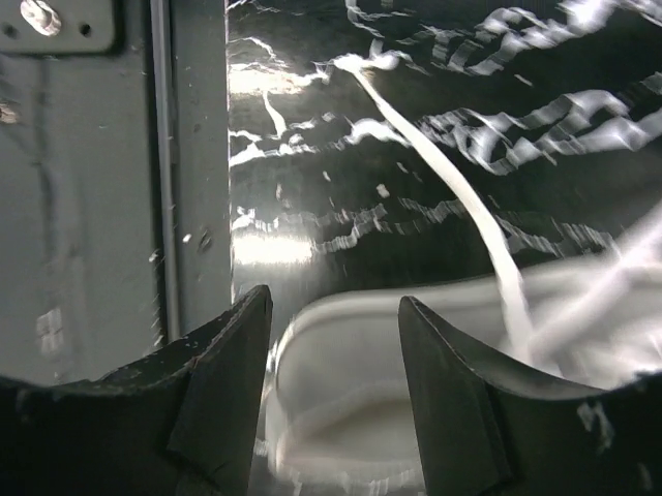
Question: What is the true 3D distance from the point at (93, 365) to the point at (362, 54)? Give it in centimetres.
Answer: 23.0

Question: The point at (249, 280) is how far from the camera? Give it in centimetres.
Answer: 22.3

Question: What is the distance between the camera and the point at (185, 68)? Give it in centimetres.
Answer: 21.1

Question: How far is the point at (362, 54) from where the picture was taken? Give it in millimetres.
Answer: 199

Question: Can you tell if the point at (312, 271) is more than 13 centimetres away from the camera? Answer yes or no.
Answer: Yes.

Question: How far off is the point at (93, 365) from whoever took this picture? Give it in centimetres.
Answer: 23.7

